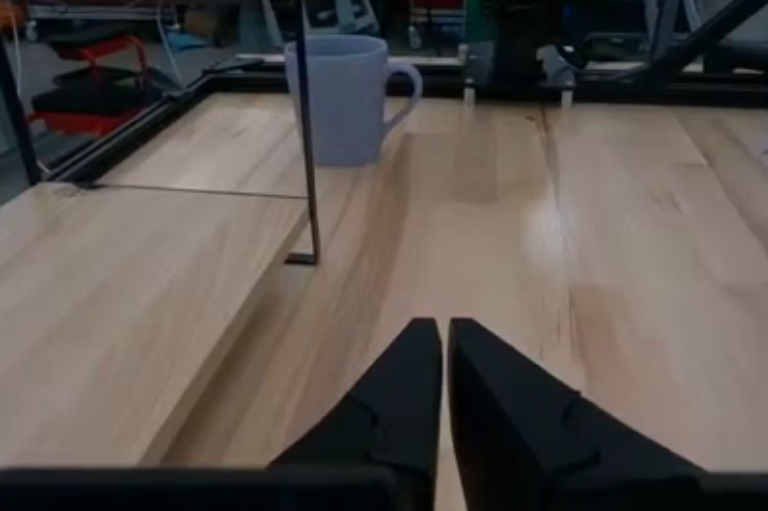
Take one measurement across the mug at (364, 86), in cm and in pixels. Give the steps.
True span ≈ 11.6 cm
Endpoints: (362, 35), (369, 162)
Apparent span = √((369 − 362)² + (162 − 35)²) = 127 px
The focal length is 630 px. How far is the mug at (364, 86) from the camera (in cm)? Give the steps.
Depth = focal length × true span ÷ apparent span = 630 × 11.6 ÷ 127 = 57.5 cm
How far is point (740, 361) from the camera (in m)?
0.326
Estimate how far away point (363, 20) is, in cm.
335.2
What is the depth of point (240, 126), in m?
0.641
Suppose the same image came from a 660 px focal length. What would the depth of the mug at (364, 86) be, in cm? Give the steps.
Depth = focal length × true span ÷ apparent span = 660 × 11.6 ÷ 127 = 60.3 cm
